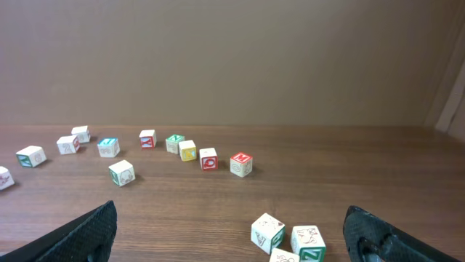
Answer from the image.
Q: The cat cube at [267, 236] less wide than 10 cm? Yes or no?
A: Yes
